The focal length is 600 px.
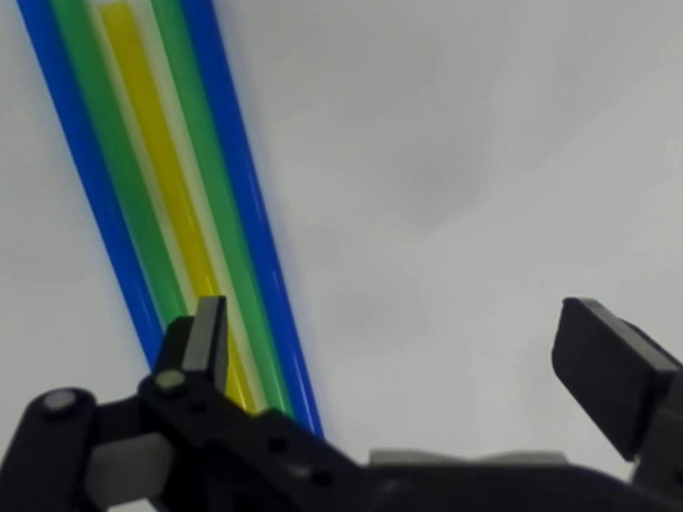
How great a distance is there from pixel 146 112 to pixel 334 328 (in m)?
0.089

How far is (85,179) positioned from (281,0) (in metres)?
0.074

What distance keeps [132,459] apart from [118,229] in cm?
8.7

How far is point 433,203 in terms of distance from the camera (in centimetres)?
18.8

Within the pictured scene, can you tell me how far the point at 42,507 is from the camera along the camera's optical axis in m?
0.081

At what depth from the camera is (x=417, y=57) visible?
17.2 centimetres

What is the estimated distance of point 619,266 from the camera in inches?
8.07

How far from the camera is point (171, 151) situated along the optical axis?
0.559ft

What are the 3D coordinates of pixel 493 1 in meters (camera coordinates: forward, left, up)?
(0.170, -0.041, 0.070)

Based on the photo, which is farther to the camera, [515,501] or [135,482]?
[135,482]

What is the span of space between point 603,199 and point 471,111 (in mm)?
52

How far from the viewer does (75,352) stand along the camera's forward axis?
187 millimetres

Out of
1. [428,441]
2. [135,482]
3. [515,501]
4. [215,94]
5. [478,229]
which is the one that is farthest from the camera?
[428,441]

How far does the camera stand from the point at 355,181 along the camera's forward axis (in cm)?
18.2

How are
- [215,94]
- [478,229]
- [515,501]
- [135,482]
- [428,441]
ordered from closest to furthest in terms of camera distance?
[515,501] → [135,482] → [215,94] → [478,229] → [428,441]

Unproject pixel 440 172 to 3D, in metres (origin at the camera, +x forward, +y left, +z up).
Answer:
(0.185, -0.029, 0.025)

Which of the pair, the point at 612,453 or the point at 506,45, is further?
the point at 612,453

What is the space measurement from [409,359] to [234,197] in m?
0.080

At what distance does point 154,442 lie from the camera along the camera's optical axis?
0.348 ft

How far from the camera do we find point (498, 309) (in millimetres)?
204

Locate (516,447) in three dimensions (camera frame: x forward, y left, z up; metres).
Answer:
(0.225, -0.062, -0.068)

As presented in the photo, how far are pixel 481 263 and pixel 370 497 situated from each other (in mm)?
126
